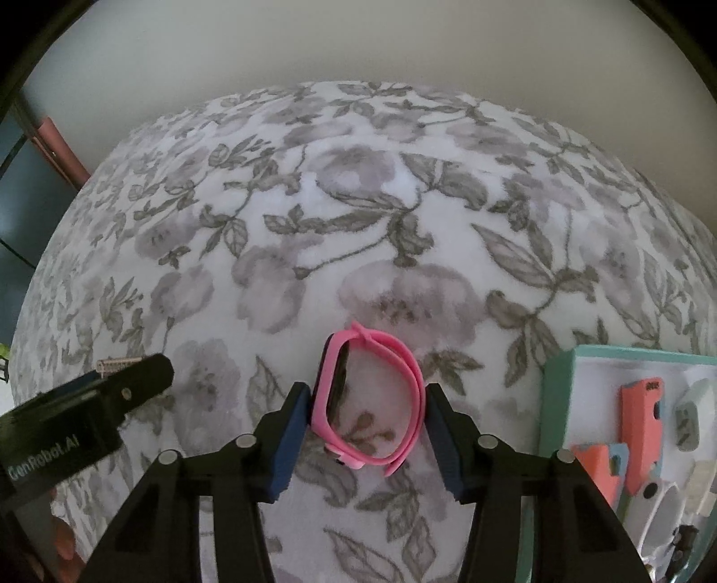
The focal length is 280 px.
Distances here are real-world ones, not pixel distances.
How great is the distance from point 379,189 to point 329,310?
0.299ft

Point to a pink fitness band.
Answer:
[372, 399]

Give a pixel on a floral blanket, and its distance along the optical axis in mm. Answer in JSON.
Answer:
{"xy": [359, 224], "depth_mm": 167}

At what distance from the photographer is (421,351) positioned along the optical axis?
0.136m

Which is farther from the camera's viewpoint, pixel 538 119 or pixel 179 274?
pixel 538 119

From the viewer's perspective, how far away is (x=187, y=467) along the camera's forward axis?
0.059 m

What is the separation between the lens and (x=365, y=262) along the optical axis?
0.515 feet

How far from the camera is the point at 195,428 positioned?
132 millimetres

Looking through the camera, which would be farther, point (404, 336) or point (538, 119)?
point (538, 119)

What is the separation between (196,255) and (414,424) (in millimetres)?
187

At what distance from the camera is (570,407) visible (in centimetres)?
8.7

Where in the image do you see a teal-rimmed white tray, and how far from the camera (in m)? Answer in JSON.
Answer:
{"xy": [556, 390], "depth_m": 0.103}

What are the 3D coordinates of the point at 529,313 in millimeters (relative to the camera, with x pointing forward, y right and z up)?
(135, 93, 1)

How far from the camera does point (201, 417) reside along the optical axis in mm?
134

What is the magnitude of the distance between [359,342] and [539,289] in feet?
0.362

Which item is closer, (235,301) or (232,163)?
(235,301)

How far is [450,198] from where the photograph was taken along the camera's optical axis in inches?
6.63

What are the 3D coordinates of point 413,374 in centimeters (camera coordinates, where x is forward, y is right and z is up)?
(11.5, 2.1, -2.5)

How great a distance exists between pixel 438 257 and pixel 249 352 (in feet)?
0.396

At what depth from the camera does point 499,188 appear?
15.4 centimetres
